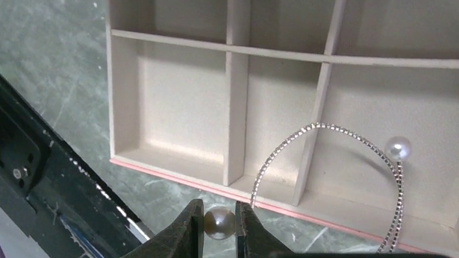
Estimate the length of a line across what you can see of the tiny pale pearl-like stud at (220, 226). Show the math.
Real span ≈ 1.5 cm
Opposite edges: (220, 206), (220, 239)
Apparent span = 239 − 206 = 33 px
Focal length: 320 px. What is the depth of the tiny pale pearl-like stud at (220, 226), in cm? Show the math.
Depth = focal length × real span / apparent span = 320 × 1.5 / 33 = 14.5 cm
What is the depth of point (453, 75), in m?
0.152
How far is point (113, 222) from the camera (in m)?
0.285
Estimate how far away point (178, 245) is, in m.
0.091
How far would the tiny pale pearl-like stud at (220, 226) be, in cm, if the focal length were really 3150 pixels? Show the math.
Depth = focal length × real span / apparent span = 3150 × 1.5 / 33 = 143.2 cm
